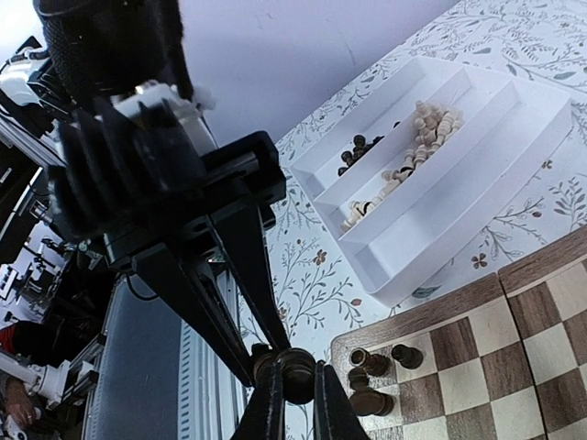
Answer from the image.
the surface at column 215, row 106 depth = 61.6 cm.
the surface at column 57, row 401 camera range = 63.2 cm.
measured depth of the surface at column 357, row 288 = 29.3 cm.
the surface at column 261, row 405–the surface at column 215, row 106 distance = 63.7 cm.
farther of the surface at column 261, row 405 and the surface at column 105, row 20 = The surface at column 105, row 20.
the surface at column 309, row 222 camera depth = 40.4 cm.
